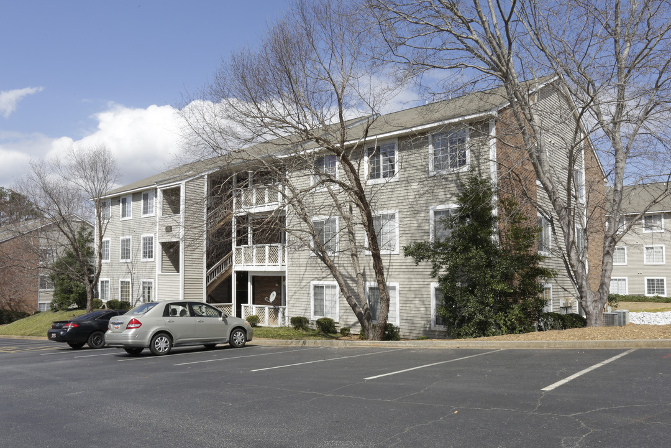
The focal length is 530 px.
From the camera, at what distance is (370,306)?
70.7ft

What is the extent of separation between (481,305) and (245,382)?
31.8ft

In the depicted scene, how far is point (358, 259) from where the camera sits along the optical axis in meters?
20.5

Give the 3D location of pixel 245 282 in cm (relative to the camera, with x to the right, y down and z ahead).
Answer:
(-559, 365, 3269)

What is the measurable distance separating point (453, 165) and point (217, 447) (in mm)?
15461

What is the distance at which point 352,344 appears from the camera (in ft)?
53.9

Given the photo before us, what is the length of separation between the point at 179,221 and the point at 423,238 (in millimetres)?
14630

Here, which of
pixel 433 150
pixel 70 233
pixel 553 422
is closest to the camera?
pixel 553 422

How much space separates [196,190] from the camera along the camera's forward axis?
29.8 meters

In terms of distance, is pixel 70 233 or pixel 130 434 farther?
pixel 70 233

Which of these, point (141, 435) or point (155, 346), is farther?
point (155, 346)

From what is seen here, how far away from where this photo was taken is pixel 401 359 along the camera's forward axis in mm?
11977

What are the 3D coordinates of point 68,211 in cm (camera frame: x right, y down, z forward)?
(-1655, -75, 3250)

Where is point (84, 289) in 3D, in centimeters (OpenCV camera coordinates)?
(-1787, 466, 3734)

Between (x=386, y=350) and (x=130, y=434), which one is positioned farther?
(x=386, y=350)

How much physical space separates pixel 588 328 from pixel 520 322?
2.91m

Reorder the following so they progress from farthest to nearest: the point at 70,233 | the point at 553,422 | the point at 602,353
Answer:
the point at 70,233 > the point at 602,353 > the point at 553,422

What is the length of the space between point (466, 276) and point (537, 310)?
8.49 ft

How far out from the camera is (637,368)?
29.8ft

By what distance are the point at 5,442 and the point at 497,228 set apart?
15285 millimetres

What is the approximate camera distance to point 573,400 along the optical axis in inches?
271

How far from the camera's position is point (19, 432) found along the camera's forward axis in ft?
21.0

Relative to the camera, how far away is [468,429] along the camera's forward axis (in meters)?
5.79
